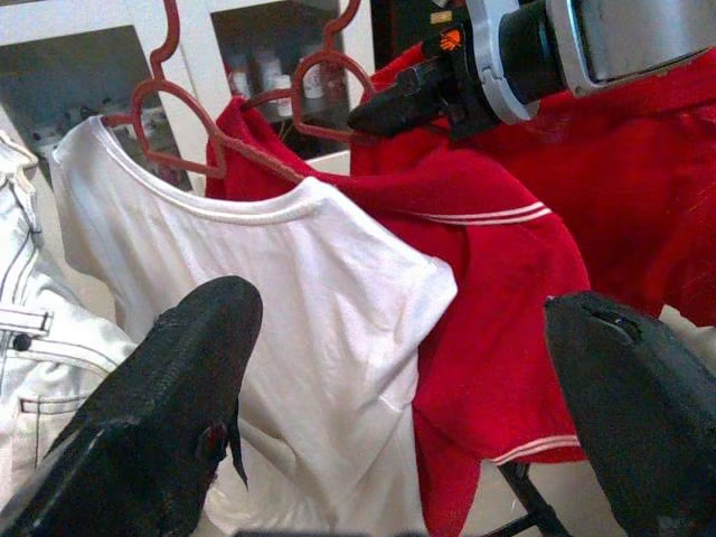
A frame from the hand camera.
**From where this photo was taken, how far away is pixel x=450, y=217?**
~30.0 cm

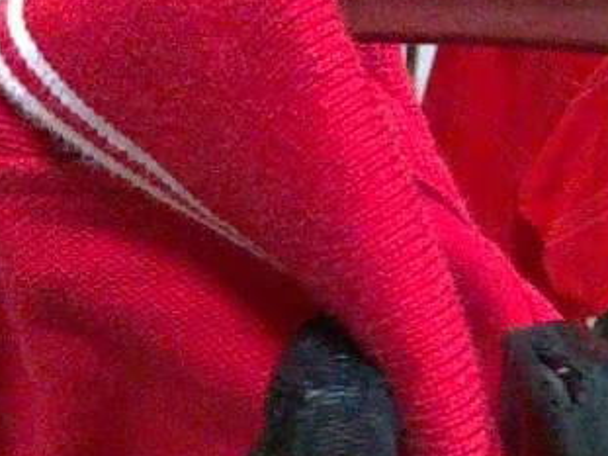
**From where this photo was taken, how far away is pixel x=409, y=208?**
~7.5 cm

